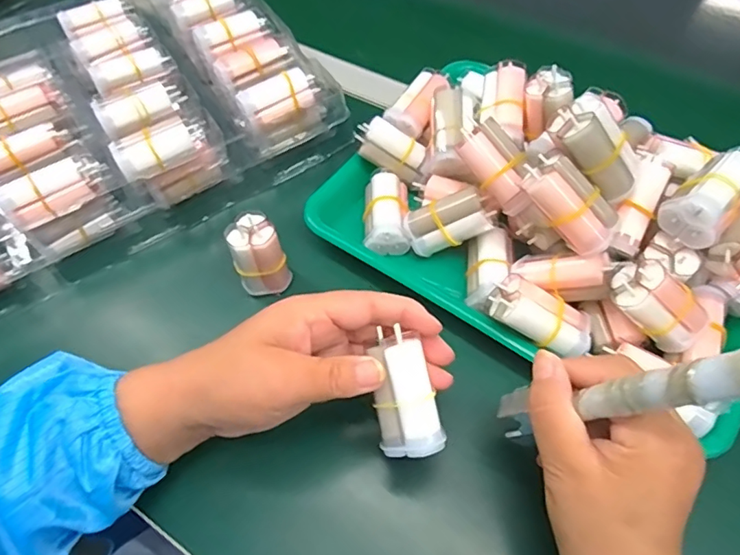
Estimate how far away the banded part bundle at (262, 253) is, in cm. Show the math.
Edge pixels: (242, 214), (273, 294)
True span ≈ 6.4 cm
Apparent span = √((273 - 242)² + (294 - 214)²) = 86 px
Focal length ≈ 530 px
Distance from the camera = focal length · true span / apparent span = 530 · 6.4 / 86 = 39.4 cm
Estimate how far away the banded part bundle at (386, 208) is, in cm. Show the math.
Edge pixels: (384, 171), (387, 255)
True span ≈ 6.9 cm
Apparent span = √((387 - 384)² + (255 - 171)²) = 84 px
Distance from the camera = focal length · true span / apparent span = 530 · 6.9 / 84 = 43.5 cm
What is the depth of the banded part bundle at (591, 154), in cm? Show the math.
Edge pixels: (565, 109), (633, 190)
True span ≈ 6.7 cm
Apparent span = √((633 - 565)² + (190 - 109)²) = 106 px
Distance from the camera = focal length · true span / apparent span = 530 · 6.7 / 106 = 33.5 cm
